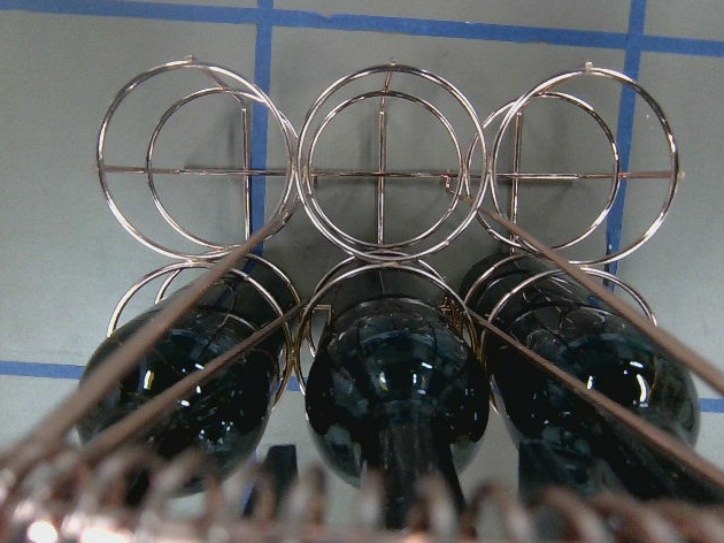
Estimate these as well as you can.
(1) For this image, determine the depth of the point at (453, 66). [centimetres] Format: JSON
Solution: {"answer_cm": 33.4}
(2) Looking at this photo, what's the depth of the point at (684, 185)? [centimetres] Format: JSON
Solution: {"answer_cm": 34.4}
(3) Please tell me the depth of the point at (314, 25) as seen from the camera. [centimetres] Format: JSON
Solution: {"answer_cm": 33.1}
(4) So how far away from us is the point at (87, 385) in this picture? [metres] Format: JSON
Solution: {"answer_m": 0.192}
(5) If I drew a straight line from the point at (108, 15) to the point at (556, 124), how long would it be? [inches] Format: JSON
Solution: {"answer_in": 11.4}
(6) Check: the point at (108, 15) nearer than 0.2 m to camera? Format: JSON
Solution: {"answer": false}
